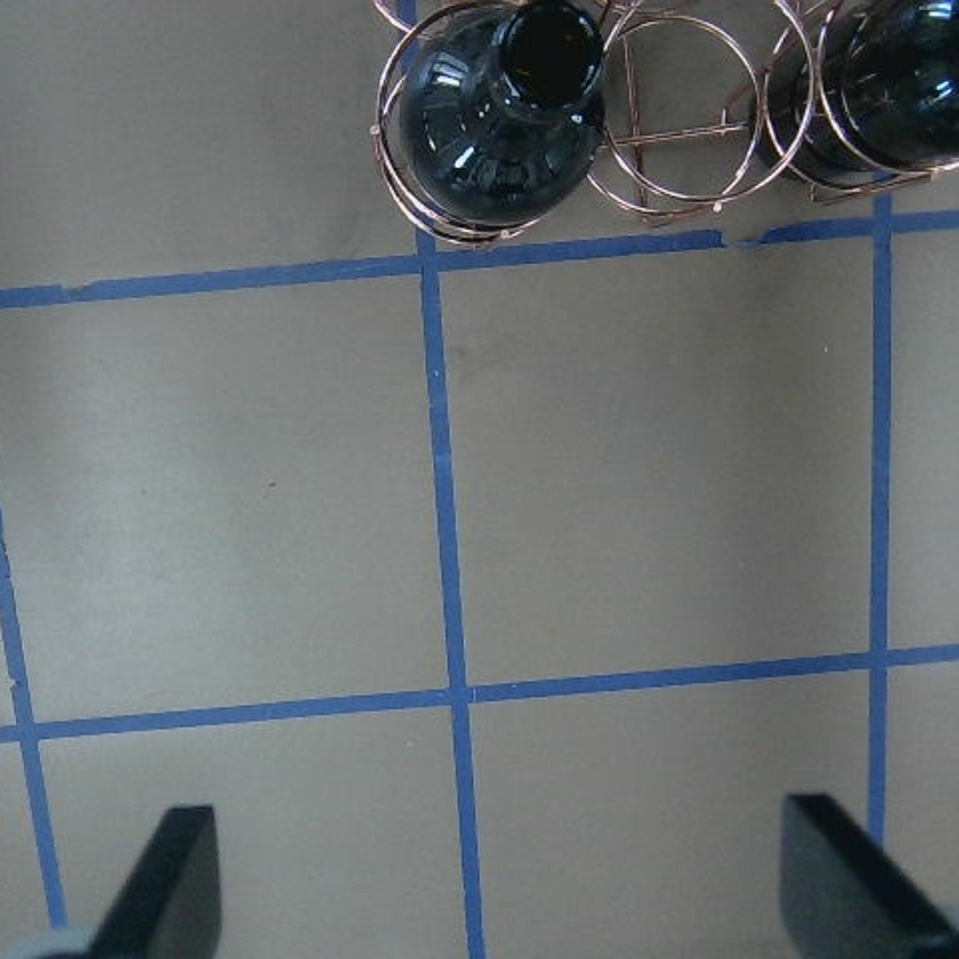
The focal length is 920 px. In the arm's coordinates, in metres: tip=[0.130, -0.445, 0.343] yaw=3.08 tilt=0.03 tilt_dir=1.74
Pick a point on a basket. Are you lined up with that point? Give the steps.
Basket: pixel (686, 122)
Going straight down, the gripper lands at: (443, 510)
Error right in the picture ≈ 0.127 m
Error up in the picture ≈ 0.198 m
Picture right, in the arm's axes = (cos(yaw), sin(yaw)) = (cos(3.08), sin(3.08)) = (-0.998, 0.062)
Picture up, in the arm's axes = (-sin(yaw), cos(yaw)) = (-0.062, -0.998)
Move = error right × picture right + error up × picture up = 0.127 × (-0.998, 0.062) + 0.198 × (-0.062, -0.998) = (-0.139, -0.190) m
Target = tip + move = (0.130, -0.445) + (-0.139, -0.190) = (-0.009, -0.635) m
Length of the move = √((-0.139)² + (-0.190)²) = 0.235 m
Lined up (within 0.02 m)? 0.235 ≥ 0.02, so no
